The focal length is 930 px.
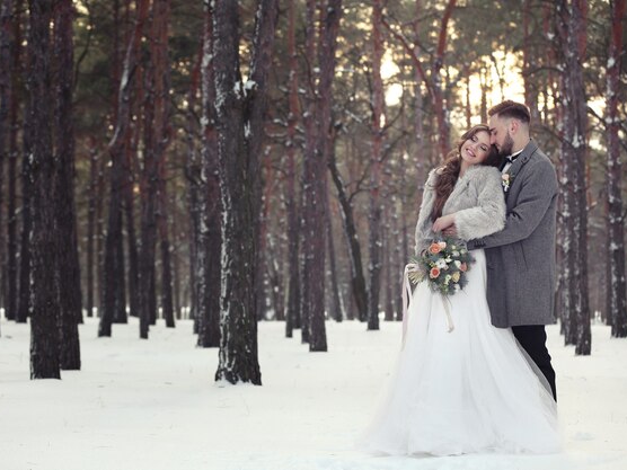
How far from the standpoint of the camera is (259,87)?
37.4ft

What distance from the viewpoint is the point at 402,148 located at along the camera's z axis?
1578 inches

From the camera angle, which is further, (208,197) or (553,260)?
(208,197)

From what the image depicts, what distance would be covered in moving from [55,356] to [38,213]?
1.78 metres

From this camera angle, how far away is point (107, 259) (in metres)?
23.8

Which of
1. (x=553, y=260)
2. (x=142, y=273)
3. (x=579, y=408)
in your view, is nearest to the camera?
(x=553, y=260)

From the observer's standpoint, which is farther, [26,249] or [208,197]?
[26,249]

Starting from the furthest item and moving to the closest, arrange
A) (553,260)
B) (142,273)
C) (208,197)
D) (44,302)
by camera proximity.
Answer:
1. (142,273)
2. (208,197)
3. (44,302)
4. (553,260)

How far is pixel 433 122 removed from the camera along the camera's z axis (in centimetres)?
4135

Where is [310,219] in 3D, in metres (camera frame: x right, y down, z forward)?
(-0.06, -0.32, 19.09)

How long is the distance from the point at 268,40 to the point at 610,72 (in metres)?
11.5

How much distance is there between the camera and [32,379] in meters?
11.4

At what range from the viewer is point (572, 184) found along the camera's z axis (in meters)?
17.7

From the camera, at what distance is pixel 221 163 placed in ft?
36.8

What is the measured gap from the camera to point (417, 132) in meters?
32.7

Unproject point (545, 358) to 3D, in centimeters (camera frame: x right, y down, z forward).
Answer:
(162, 87, 651)

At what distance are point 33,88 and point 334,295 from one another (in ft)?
101

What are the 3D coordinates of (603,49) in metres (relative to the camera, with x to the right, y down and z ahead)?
(7.50, -4.80, 24.09)

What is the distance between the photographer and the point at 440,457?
5.97 meters

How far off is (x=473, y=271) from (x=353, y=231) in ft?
73.4

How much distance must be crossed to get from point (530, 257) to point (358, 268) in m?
22.3

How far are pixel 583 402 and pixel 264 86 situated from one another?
5.26 m
